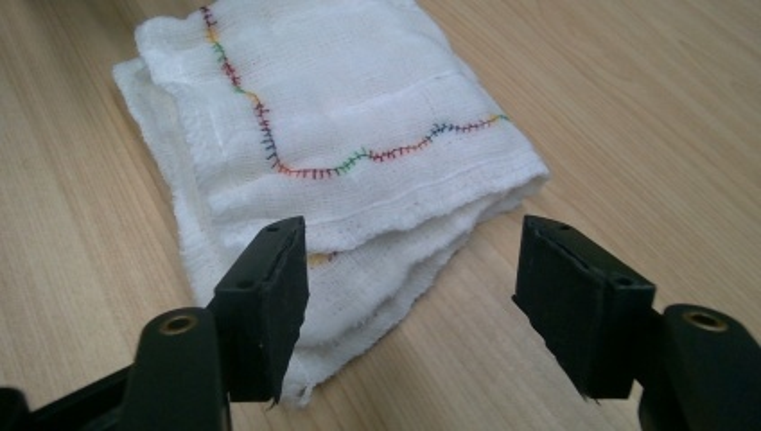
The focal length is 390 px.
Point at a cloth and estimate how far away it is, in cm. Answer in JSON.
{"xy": [313, 110], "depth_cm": 14.5}
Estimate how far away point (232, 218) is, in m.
0.129
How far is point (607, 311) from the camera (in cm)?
6.7
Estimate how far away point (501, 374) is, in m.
0.139
